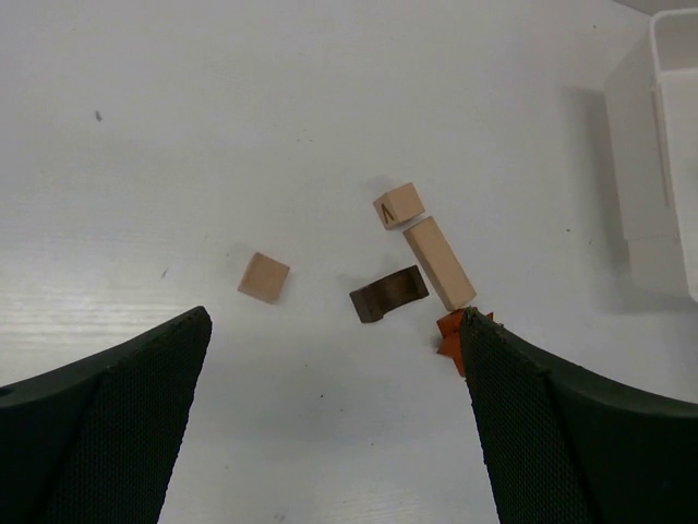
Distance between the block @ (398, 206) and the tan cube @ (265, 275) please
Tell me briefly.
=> About 13.4 cm apart.
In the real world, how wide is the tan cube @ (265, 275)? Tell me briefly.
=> Something like 3.1 cm.
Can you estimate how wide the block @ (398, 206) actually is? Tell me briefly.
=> The block @ (398, 206): about 4.0 cm.
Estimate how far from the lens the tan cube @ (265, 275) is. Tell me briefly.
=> Roughly 33.2 cm from the viewpoint.
